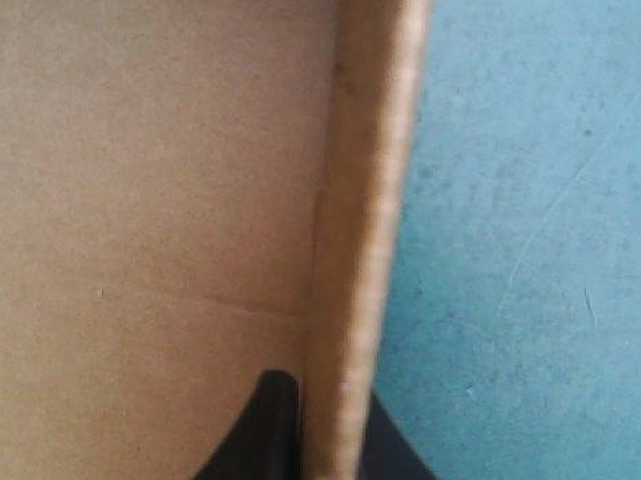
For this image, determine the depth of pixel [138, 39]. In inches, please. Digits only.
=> 7.1
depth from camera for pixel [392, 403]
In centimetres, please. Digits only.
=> 22.5
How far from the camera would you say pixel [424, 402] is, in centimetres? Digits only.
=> 22.4
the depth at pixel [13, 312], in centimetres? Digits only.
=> 19.4
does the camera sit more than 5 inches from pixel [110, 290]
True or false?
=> true
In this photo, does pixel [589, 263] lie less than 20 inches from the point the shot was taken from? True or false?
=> true
